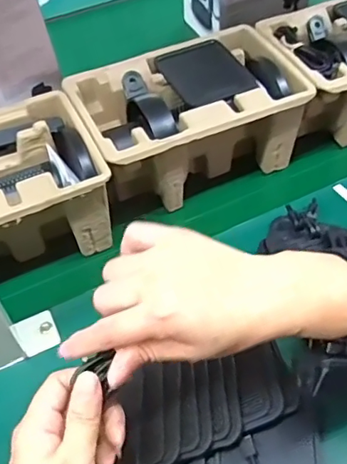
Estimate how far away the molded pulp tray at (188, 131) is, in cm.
57.4
